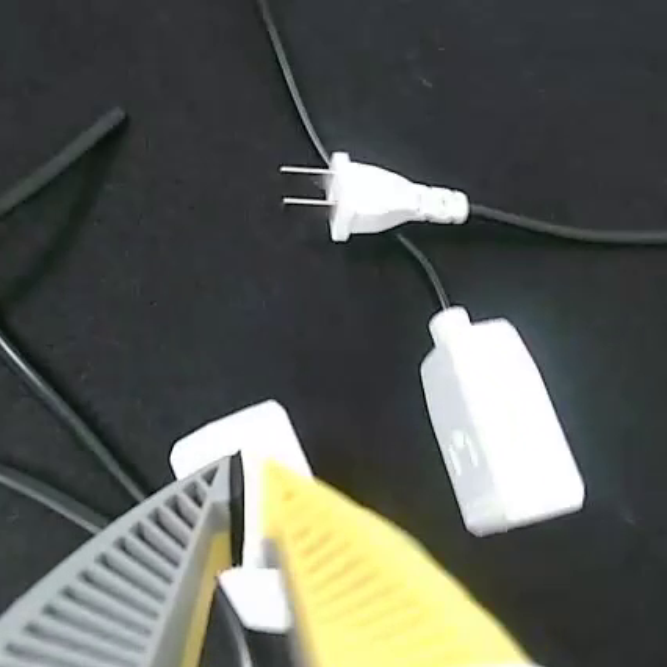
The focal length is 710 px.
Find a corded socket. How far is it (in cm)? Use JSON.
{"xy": [504, 450], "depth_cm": 16.6}
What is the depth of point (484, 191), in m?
0.21
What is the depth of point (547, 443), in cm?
16.6
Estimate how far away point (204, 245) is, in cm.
19.6
